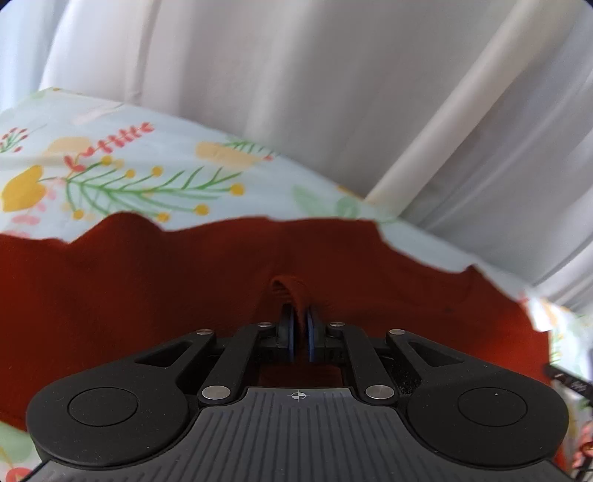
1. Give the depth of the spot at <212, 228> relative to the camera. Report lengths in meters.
0.209 m
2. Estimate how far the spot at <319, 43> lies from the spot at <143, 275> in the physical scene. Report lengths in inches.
11.2 in
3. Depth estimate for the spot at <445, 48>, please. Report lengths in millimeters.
226 mm
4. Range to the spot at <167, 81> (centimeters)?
29.8 cm
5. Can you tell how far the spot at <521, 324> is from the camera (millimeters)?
292 mm
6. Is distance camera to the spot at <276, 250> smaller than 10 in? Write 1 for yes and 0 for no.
1
